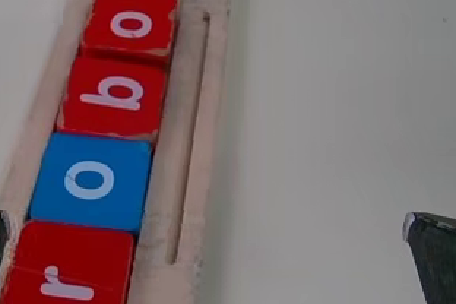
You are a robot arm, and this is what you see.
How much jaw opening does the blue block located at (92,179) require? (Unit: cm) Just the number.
3.1
